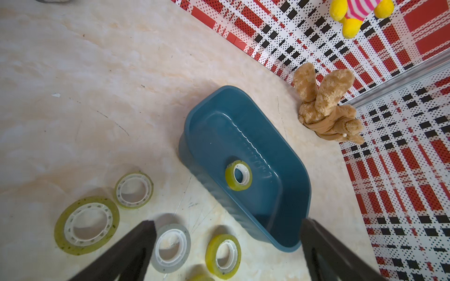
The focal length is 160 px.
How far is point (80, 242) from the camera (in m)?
0.146
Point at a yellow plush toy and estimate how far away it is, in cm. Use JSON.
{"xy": [349, 12], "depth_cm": 34.7}
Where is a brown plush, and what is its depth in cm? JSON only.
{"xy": [331, 120], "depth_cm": 47.6}
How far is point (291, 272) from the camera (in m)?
0.288
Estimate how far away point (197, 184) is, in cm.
24.7
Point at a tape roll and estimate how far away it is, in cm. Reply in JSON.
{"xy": [86, 224], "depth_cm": 16.2}
